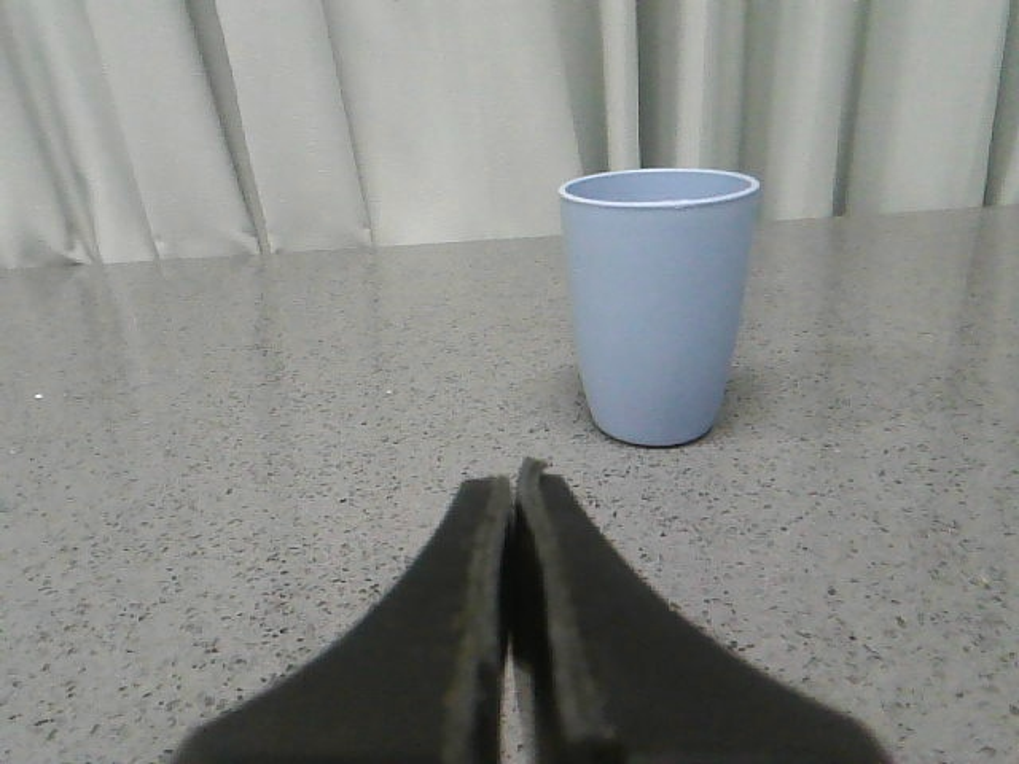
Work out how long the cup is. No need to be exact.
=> About 12cm, I think.
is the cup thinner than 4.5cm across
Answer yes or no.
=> no
